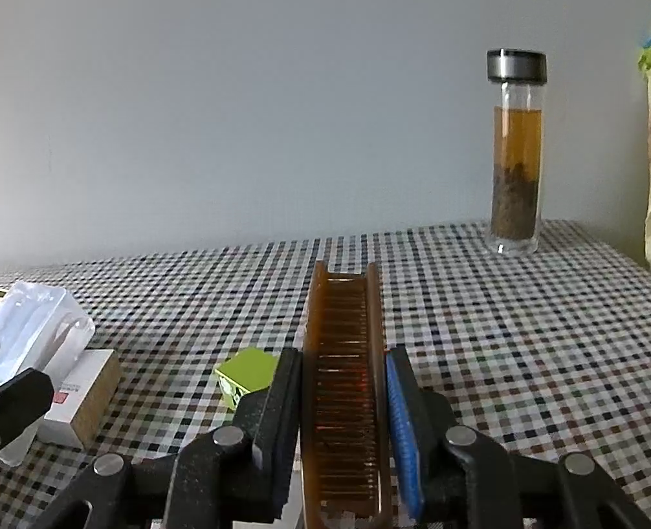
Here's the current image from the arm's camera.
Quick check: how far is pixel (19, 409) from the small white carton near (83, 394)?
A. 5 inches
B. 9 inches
A. 5 inches
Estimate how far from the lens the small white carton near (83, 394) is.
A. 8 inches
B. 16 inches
A. 8 inches
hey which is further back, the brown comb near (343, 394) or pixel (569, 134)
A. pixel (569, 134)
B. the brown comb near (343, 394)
A. pixel (569, 134)
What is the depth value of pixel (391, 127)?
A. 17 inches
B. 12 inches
A. 17 inches
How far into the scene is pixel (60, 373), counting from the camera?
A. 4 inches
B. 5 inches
B. 5 inches
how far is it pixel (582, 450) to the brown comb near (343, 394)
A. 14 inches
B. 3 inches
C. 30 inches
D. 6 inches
D. 6 inches
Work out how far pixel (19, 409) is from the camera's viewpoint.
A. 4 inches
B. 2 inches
A. 4 inches
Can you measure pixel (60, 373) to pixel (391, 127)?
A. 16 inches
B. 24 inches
A. 16 inches
